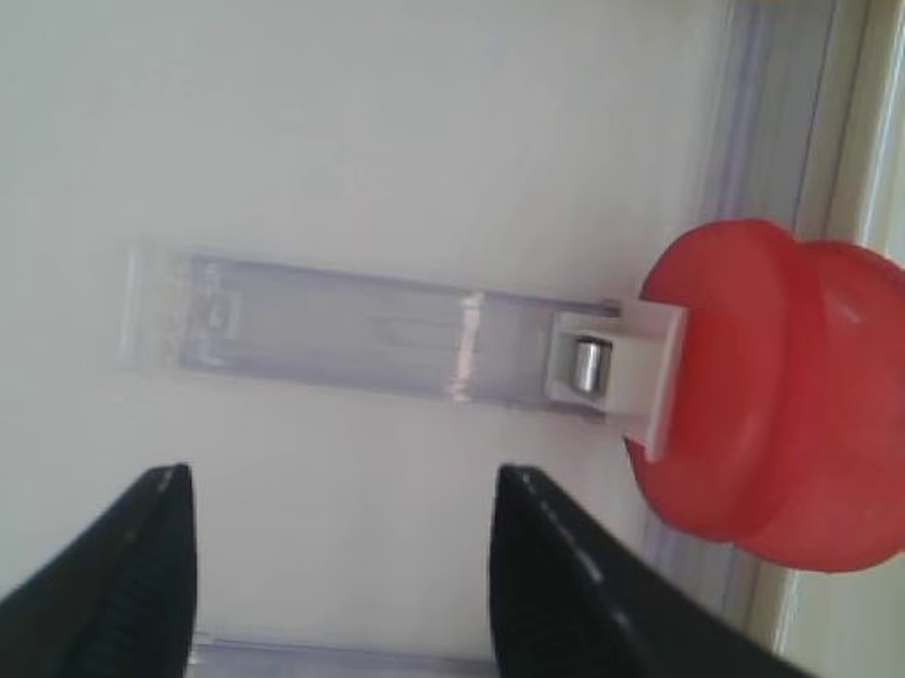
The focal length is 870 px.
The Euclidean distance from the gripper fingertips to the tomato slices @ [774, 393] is 11.1cm.
